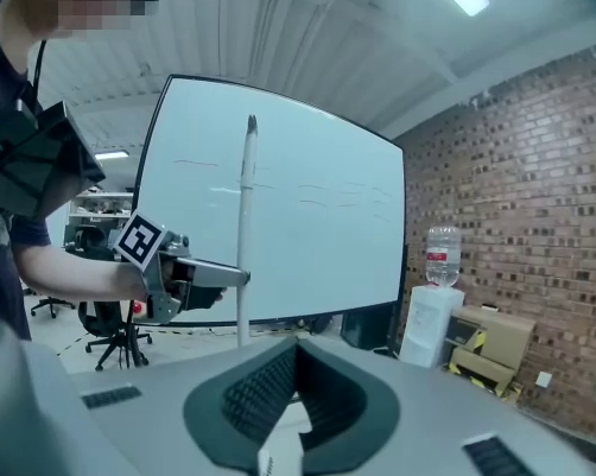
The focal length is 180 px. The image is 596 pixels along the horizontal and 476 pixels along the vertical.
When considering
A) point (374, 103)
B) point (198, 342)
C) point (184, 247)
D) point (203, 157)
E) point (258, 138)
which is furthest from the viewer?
point (374, 103)

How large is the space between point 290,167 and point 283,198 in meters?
0.120

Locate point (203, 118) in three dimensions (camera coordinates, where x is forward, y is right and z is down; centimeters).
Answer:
(50.7, -31.6, -40.9)

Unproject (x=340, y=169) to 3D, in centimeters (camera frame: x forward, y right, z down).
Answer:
(71.6, 17.5, -28.7)

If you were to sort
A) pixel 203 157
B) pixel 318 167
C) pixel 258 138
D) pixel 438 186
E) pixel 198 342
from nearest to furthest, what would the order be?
pixel 203 157 < pixel 258 138 < pixel 318 167 < pixel 438 186 < pixel 198 342

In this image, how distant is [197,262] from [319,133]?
689mm

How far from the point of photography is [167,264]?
0.216 metres

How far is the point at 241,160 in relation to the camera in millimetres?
562

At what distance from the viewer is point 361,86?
1.630m

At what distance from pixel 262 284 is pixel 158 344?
1.740 metres

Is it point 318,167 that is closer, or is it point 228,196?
point 228,196

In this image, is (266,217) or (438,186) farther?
(438,186)

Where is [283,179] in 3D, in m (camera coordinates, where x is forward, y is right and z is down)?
(0.619, -0.052, -0.205)

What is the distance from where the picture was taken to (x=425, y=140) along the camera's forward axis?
1.455 metres

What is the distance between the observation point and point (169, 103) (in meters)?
0.456

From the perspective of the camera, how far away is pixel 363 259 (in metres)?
0.763

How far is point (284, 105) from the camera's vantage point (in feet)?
2.044

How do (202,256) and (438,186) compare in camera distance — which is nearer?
(202,256)

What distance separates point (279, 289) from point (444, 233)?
1.183 m

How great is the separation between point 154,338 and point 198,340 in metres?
0.495

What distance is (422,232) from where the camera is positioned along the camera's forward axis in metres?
1.512

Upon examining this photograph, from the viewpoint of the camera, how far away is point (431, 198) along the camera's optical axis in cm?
142.4

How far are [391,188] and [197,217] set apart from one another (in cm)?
86.9
